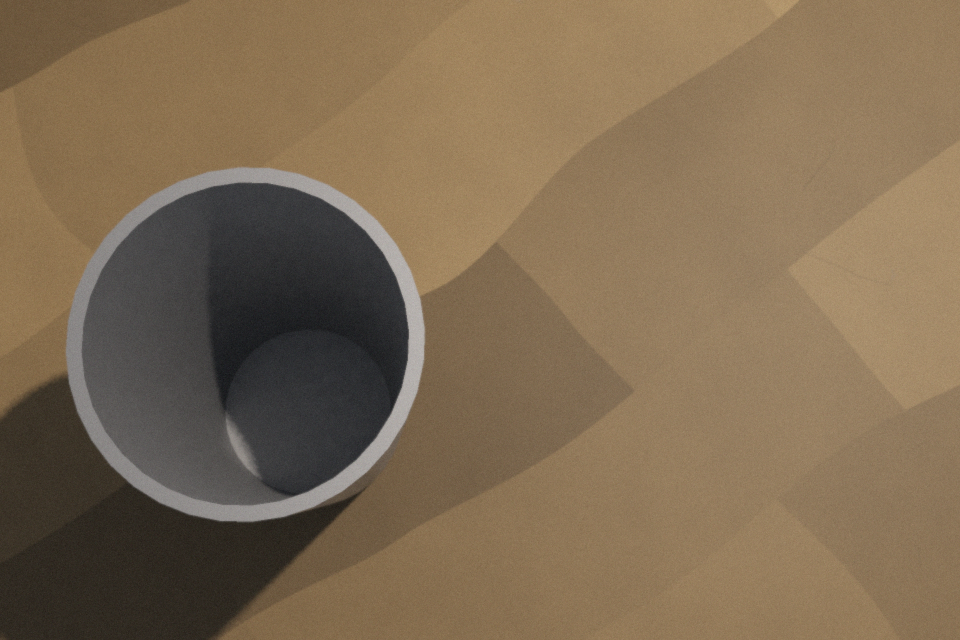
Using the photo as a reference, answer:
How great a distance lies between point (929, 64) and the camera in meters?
0.444

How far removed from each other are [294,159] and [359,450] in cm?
7.9

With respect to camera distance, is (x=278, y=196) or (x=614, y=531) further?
(x=614, y=531)

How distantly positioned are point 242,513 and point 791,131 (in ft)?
0.652

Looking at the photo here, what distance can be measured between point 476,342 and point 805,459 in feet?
0.292

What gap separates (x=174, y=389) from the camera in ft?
1.250

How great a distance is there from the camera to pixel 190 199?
32.8 centimetres

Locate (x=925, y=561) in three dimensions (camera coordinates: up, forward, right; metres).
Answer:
(-0.061, 0.421, 0.112)

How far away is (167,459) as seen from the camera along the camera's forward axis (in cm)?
34.8

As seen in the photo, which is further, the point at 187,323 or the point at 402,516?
the point at 402,516

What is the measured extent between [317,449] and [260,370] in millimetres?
25

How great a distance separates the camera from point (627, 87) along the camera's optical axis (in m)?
0.444

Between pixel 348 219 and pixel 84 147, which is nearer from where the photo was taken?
pixel 348 219

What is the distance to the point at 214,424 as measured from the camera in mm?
413

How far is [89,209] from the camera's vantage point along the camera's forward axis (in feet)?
1.442

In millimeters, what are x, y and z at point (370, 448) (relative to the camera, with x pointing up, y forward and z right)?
(-24, 316, -21)

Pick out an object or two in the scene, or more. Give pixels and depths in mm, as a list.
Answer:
- cup [246, 345]: 421 mm

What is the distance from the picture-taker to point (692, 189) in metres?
0.439
